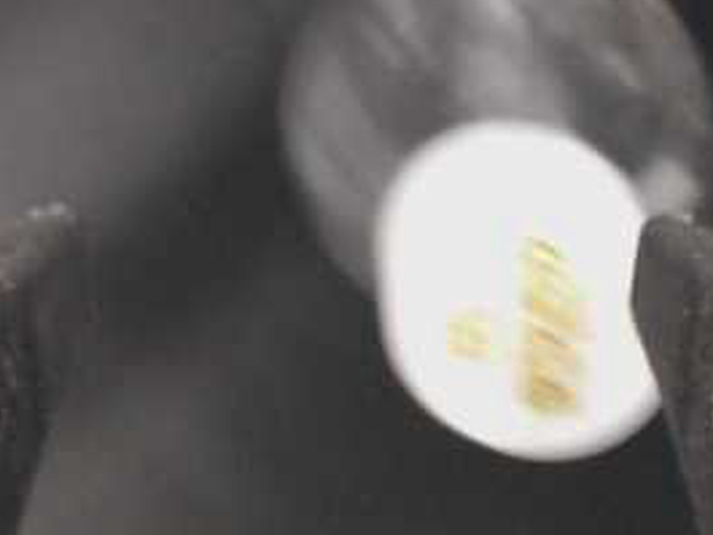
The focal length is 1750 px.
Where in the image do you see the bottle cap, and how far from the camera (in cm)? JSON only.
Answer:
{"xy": [501, 291], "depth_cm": 19.2}

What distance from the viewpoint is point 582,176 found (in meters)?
0.195

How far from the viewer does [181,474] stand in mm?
412

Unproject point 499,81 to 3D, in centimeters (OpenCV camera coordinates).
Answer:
(2.0, -2.6, 24.5)

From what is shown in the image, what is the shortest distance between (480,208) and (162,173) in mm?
207

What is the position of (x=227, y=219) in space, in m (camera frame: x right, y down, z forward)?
(-0.029, -0.011, 0.393)

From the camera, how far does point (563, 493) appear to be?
1.342ft

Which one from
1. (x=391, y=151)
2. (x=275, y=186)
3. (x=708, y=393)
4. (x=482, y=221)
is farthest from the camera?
(x=275, y=186)

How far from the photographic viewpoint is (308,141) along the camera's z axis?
27.4cm

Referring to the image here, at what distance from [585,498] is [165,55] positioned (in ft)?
0.462

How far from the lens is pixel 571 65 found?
24.9 centimetres

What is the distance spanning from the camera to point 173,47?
0.382 m

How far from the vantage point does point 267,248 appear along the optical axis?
395mm

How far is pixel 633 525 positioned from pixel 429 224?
9.18 inches

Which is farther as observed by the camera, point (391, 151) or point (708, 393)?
point (391, 151)

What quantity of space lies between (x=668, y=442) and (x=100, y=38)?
158 millimetres

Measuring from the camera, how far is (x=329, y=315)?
39.9cm

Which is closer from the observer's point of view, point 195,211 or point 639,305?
point 639,305
